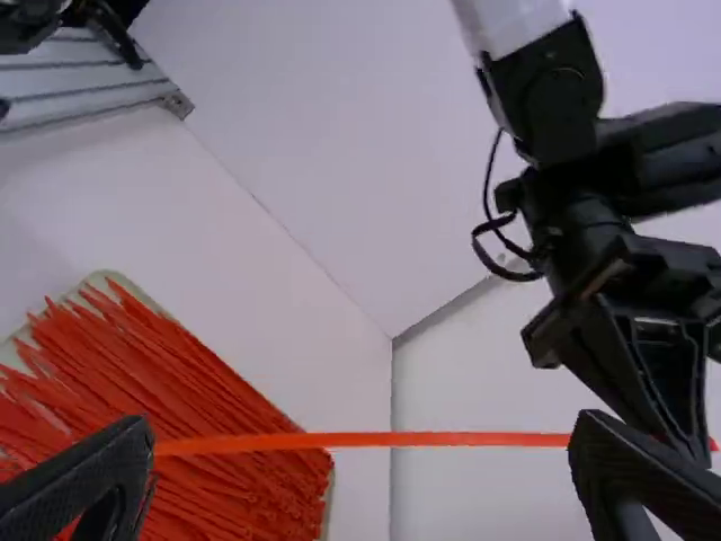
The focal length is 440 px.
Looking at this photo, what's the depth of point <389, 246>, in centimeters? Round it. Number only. 88
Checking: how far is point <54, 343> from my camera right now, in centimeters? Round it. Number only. 37
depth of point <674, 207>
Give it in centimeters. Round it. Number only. 28
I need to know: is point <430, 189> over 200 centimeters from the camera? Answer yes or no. No
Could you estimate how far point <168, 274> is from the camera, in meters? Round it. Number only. 0.54
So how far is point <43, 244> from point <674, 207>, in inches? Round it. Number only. 21
